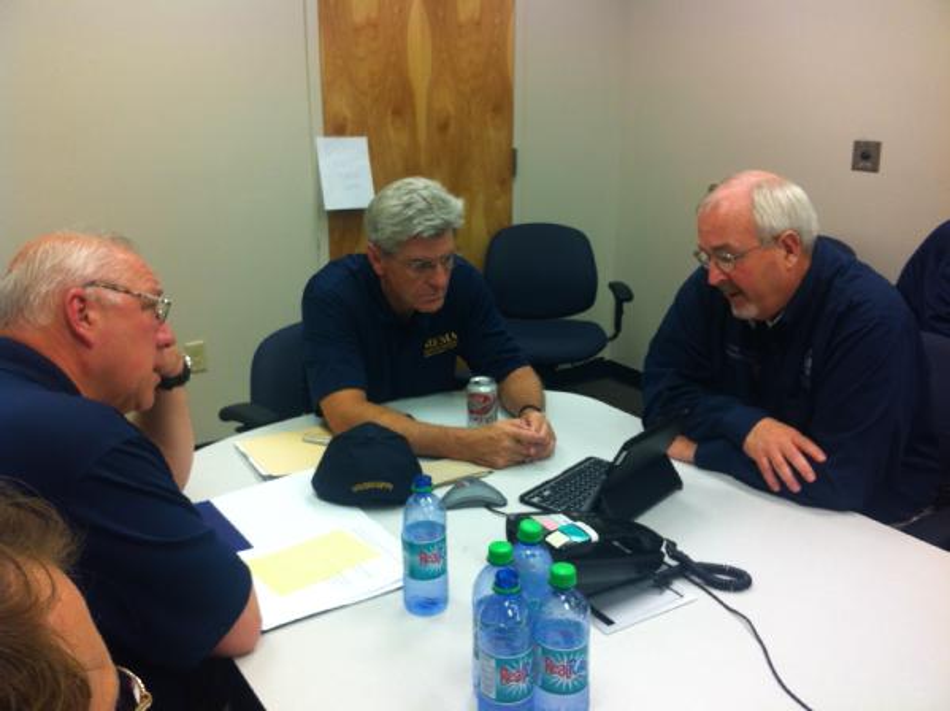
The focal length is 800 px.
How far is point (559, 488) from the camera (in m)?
1.646
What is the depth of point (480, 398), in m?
1.924
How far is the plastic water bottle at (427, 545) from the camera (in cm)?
125.7
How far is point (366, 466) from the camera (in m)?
1.571
